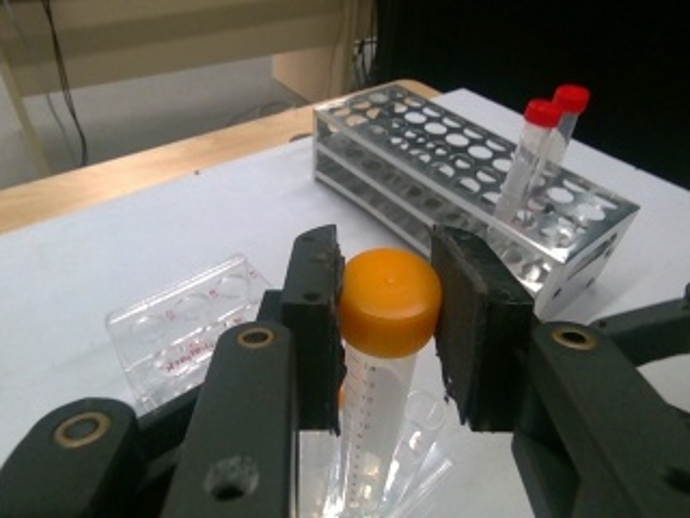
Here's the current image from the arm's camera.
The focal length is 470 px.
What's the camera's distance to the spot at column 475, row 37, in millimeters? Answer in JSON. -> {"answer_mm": 1264}
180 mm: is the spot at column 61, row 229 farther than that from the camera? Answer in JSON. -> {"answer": true}
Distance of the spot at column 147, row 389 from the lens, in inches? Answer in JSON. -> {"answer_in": 7.8}
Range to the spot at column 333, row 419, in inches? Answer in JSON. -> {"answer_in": 3.3}
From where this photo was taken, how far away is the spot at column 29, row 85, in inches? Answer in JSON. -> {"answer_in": 51.4}
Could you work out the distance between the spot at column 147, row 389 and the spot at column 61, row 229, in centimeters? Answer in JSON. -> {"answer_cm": 24.2}
